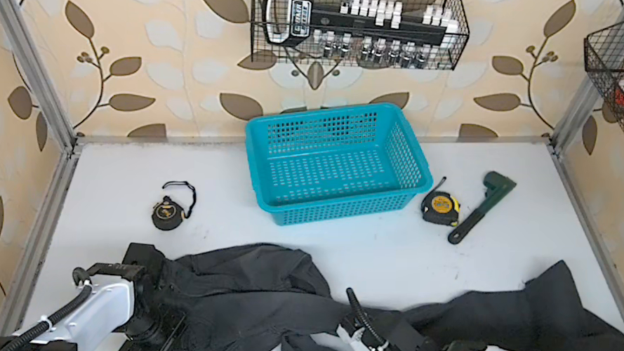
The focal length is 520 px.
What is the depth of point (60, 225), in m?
1.093
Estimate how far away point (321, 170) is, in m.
1.176
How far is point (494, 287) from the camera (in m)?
0.973
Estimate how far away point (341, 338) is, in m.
0.822
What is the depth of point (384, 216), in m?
1.090
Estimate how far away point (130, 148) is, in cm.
122.9
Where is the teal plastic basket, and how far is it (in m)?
(337, 163), 1.192 m
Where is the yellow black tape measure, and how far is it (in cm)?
(440, 207), 106.9 cm
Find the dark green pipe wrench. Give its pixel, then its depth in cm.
(498, 186), 112.5 cm
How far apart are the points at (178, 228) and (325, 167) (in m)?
0.358
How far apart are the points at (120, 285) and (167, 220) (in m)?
0.429
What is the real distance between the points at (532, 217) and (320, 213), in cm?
45.4
